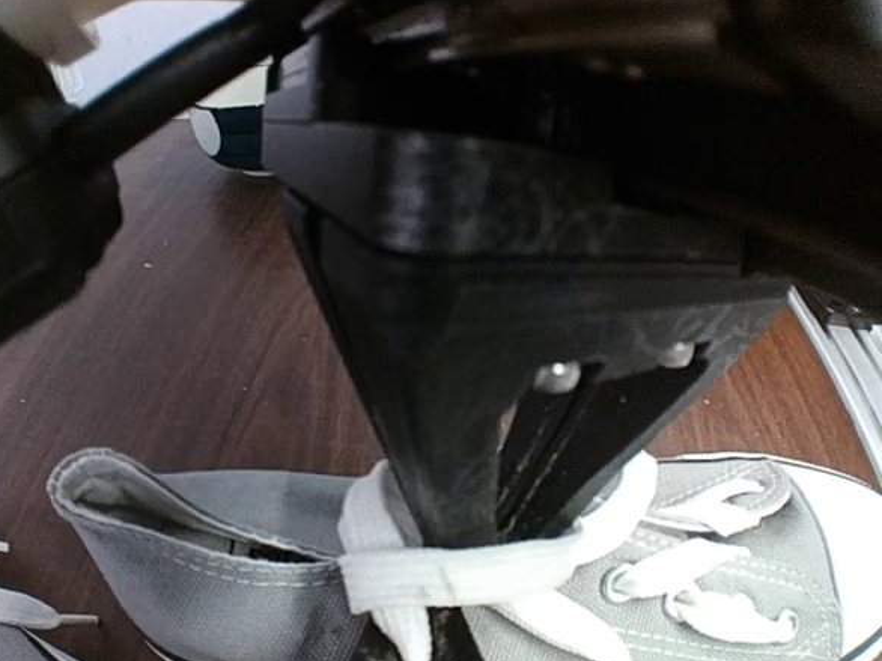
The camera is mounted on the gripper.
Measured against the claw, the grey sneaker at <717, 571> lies right.
